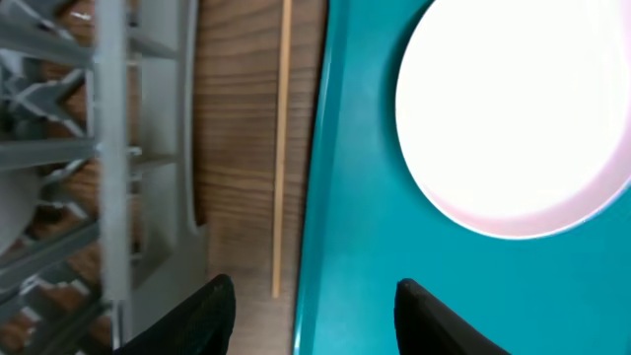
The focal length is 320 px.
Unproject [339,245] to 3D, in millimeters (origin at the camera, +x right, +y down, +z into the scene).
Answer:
(17, 49, 239)

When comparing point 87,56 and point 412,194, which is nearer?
point 87,56

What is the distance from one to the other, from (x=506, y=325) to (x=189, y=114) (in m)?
0.29

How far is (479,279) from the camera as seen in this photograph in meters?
0.25

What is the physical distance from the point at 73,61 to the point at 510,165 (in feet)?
0.94

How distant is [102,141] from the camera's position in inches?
4.67

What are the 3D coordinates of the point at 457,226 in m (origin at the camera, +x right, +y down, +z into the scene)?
(0.108, 0.036, 0.244)

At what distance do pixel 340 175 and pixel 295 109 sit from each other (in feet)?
0.18

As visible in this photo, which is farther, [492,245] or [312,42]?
[492,245]

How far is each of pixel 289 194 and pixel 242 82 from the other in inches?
3.32

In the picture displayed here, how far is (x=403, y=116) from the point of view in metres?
0.21

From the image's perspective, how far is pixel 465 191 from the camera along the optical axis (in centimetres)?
22.6

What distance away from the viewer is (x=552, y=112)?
229mm

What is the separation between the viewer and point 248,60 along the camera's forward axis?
0.707 feet

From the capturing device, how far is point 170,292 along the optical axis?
6.84 inches

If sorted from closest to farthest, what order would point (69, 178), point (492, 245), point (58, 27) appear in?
1. point (58, 27)
2. point (69, 178)
3. point (492, 245)

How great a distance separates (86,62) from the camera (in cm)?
18.6
